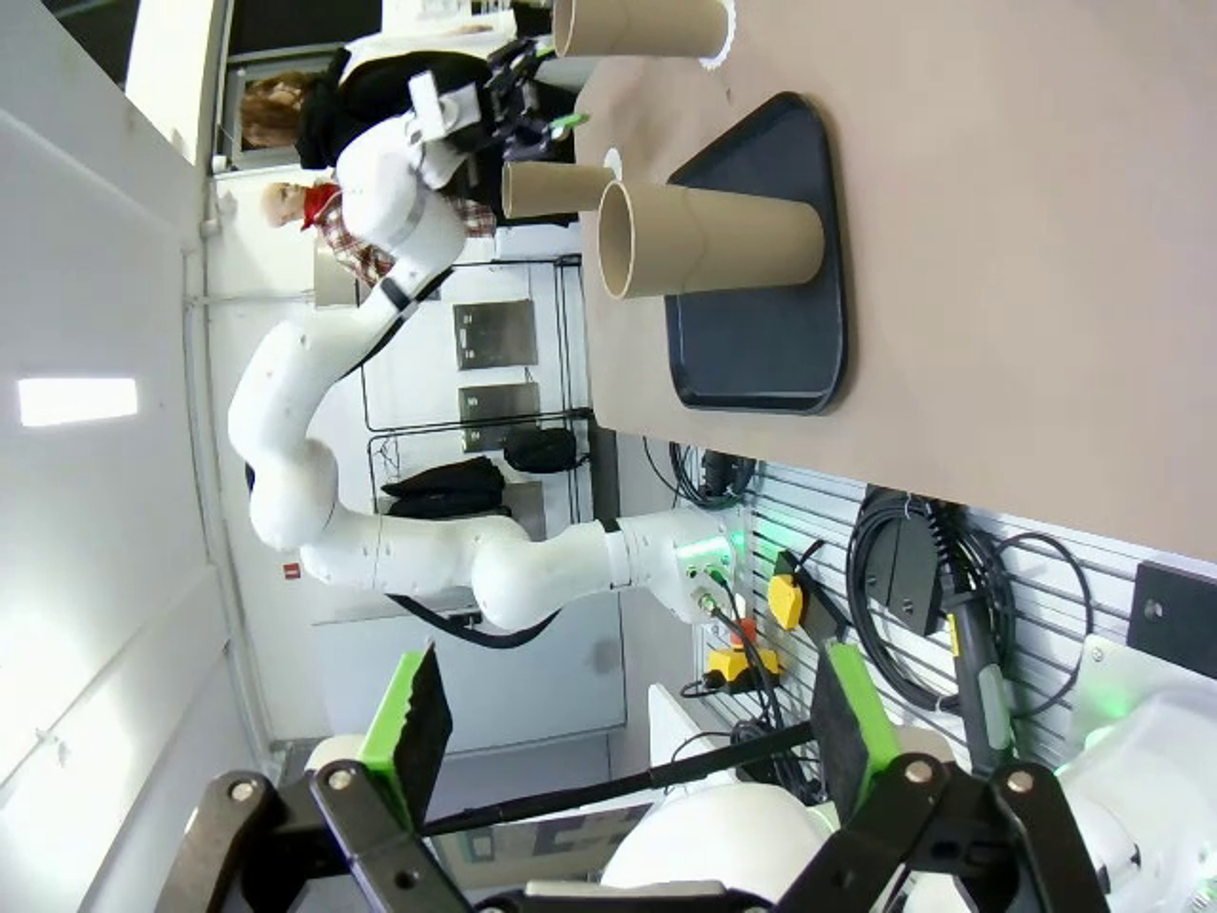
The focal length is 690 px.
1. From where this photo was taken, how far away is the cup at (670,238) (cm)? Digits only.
44.2
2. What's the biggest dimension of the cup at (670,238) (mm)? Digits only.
171
